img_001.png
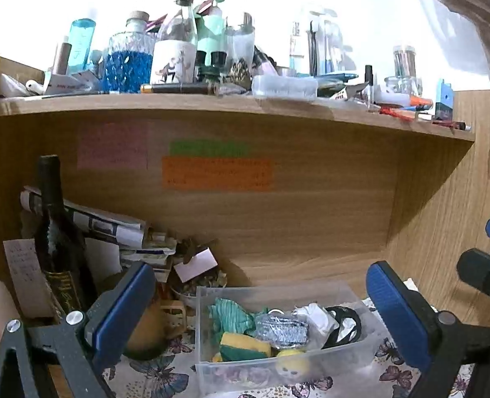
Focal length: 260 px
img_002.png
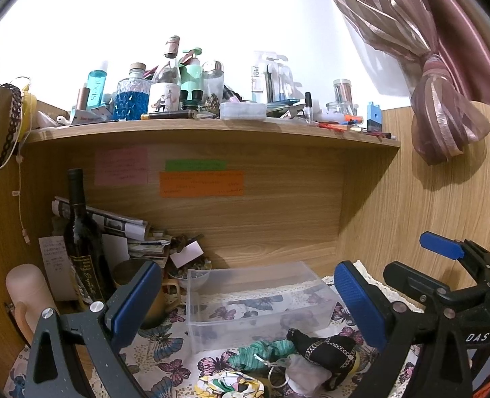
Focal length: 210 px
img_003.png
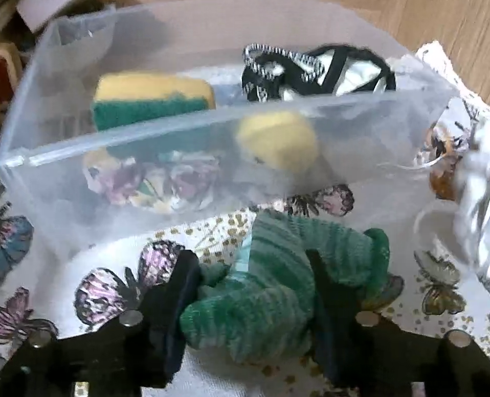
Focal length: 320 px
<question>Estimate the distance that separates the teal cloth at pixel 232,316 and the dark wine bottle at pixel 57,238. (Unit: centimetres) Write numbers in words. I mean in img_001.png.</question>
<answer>Twenty-seven centimetres</answer>
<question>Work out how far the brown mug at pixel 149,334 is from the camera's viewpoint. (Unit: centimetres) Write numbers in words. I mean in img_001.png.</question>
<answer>Twenty-nine centimetres</answer>
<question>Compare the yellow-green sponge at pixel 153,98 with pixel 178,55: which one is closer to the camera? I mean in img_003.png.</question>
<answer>The yellow-green sponge at pixel 153,98</answer>
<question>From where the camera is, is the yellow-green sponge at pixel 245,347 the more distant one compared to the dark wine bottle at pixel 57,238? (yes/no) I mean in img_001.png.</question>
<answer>Yes</answer>
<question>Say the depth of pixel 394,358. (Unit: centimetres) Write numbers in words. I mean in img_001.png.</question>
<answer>Twenty-nine centimetres</answer>
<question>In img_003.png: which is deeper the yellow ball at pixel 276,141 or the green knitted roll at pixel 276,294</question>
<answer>The yellow ball</answer>
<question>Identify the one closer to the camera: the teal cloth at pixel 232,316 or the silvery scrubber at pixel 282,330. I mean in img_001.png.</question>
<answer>The silvery scrubber</answer>
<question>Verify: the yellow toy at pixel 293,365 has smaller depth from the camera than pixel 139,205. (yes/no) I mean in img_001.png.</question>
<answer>Yes</answer>
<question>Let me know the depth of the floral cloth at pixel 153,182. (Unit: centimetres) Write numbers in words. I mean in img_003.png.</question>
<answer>Thirteen centimetres</answer>
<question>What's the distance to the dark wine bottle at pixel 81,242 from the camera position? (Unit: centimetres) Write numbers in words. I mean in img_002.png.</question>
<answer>Twenty-four centimetres</answer>
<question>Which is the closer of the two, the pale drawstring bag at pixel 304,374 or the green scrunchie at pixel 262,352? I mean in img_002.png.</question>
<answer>The pale drawstring bag</answer>
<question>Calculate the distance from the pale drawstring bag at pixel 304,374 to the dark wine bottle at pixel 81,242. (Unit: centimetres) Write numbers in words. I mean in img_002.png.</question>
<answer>Thirty-five centimetres</answer>
